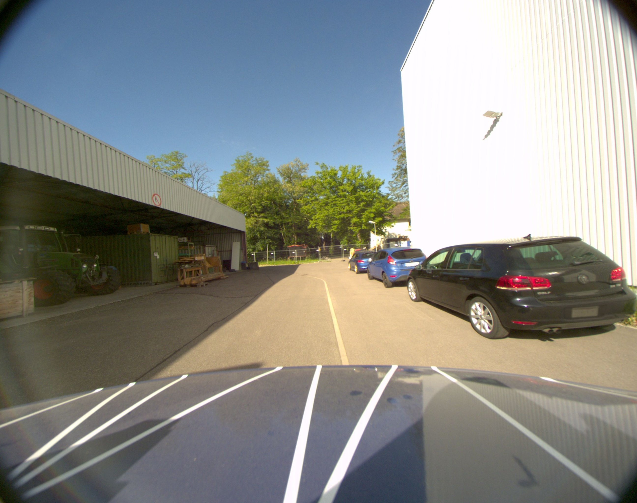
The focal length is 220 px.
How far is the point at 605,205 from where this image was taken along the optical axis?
17.7 feet

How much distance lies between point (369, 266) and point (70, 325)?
10123mm

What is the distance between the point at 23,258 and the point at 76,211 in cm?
836

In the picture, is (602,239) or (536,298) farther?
(602,239)

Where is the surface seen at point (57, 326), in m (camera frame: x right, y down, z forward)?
(-6.76, 1.86, 5.77)

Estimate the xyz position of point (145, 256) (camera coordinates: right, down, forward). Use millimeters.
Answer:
(-9499, 106, 12163)

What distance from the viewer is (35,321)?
617cm

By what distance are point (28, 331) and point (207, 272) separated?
34.7 ft

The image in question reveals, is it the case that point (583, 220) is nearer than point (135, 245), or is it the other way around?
point (583, 220)

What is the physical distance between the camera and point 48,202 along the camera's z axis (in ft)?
38.7

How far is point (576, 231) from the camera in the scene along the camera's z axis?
6012 mm

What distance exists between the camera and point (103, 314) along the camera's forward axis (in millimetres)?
6865

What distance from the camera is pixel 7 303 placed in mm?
5761

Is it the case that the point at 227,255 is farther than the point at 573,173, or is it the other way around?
the point at 227,255

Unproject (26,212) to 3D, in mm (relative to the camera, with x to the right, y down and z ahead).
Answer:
(-16781, -2374, 12804)

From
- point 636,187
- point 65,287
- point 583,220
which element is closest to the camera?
point 636,187

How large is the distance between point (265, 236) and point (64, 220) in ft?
67.5

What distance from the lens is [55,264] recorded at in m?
8.34

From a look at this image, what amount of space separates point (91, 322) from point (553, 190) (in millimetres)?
13545

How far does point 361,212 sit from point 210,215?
2423 centimetres

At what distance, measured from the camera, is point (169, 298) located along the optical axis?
9.11 metres

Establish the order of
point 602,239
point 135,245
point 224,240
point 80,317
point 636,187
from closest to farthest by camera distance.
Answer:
point 636,187, point 602,239, point 80,317, point 135,245, point 224,240

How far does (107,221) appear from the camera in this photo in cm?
1699
